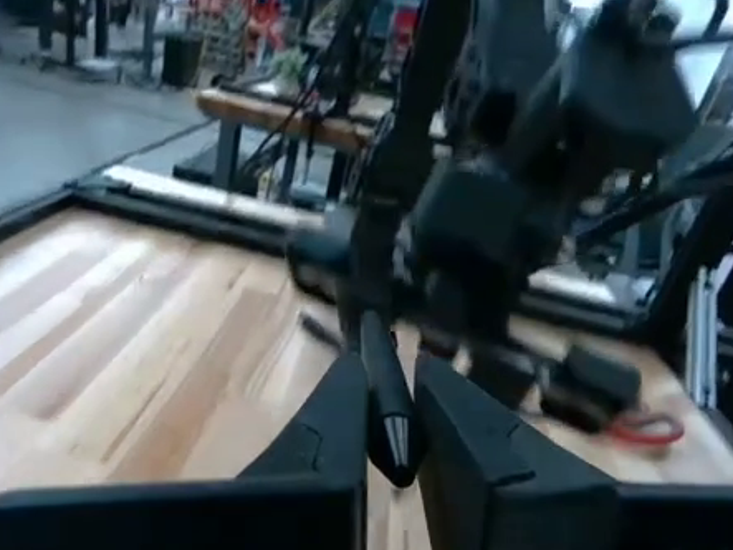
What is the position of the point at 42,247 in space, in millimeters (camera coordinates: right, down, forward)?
(-335, -28, 543)

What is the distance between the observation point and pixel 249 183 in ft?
6.391

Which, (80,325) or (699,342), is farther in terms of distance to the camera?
(699,342)

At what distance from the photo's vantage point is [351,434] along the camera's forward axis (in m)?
0.070

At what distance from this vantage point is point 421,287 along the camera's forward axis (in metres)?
0.268

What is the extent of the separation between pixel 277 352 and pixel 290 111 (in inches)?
52.04

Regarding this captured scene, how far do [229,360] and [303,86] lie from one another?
57.32 inches

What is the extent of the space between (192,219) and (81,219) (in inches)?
4.98

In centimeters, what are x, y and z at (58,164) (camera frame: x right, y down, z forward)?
(-193.2, -69.0, 331.7)

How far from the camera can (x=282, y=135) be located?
1.659 m

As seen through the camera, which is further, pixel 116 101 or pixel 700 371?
pixel 116 101

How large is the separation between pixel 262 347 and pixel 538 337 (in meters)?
0.320

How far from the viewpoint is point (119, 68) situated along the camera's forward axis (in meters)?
5.344

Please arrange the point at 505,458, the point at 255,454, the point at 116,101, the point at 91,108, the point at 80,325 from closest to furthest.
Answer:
the point at 505,458 < the point at 255,454 < the point at 80,325 < the point at 91,108 < the point at 116,101

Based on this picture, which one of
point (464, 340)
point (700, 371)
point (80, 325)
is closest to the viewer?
point (464, 340)

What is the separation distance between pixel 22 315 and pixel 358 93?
1.553 metres

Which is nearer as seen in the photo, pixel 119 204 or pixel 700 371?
pixel 700 371

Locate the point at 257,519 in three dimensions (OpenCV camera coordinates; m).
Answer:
(-0.007, 0.016, 0.034)

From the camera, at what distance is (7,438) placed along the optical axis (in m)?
0.321

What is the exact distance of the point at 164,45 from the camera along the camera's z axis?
17.164 feet

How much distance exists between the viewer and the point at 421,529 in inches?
13.07

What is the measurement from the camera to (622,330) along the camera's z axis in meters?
0.645

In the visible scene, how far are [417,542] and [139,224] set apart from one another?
50.2cm
